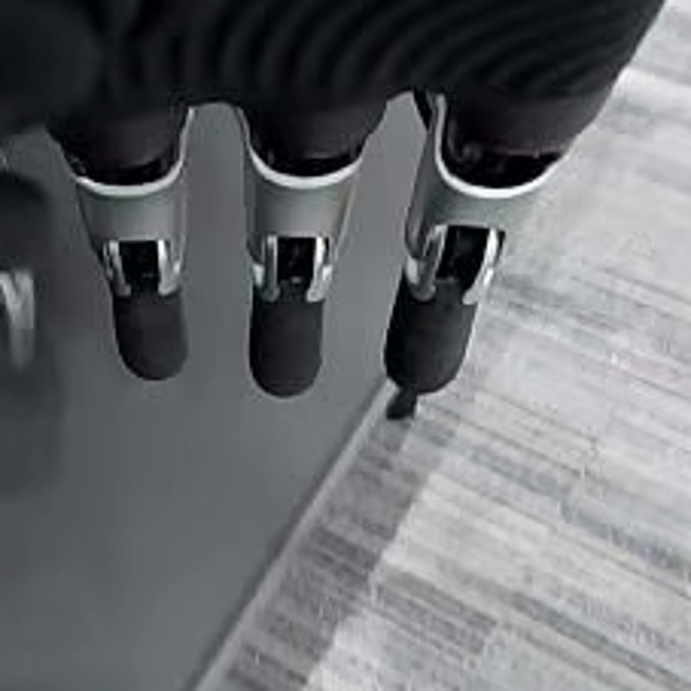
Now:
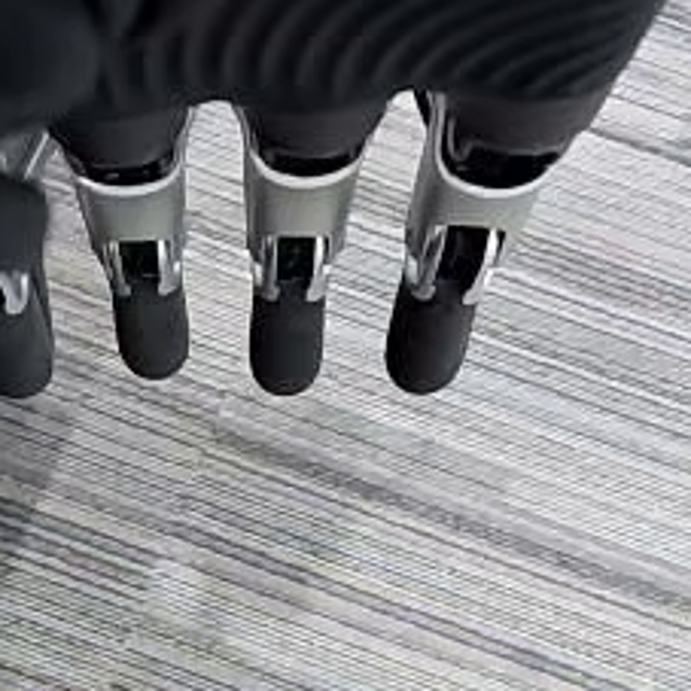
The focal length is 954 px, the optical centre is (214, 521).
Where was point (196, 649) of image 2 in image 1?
out of view
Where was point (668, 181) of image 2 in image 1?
out of view
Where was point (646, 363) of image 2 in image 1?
out of view
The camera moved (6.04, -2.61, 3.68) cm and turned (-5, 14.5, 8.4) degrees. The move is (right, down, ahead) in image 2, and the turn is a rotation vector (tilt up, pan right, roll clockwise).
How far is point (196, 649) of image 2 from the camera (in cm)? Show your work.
In image 1: out of view, so can't triangulate
Depth ~ 58.1 cm
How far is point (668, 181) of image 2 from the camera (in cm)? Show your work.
In image 1: out of view, so can't triangulate
Depth ~ 68.6 cm
